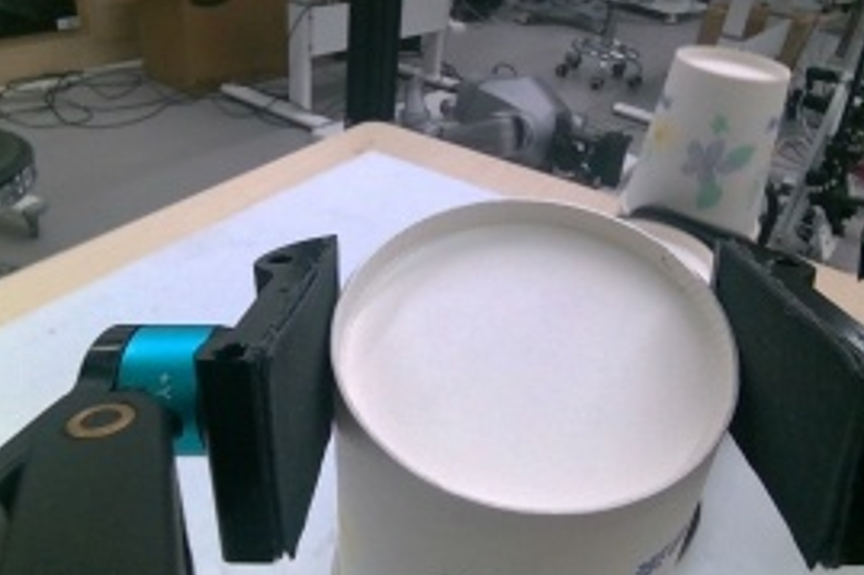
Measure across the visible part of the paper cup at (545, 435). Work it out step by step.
Physical span ~ 4.8 cm
Edges: (338, 435), (721, 435)
Apparent span = 721 - 338 = 383 px
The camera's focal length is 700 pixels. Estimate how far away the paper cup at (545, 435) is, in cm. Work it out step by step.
Distance from the camera = focal length * physical span / apparent span = 700 * 4.8 / 383 = 8.8 cm
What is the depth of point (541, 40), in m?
3.702
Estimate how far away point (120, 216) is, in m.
1.723
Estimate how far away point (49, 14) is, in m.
2.403
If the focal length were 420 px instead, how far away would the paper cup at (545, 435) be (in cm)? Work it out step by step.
Distance from the camera = focal length * physical span / apparent span = 420 * 4.8 / 383 = 5.3 cm
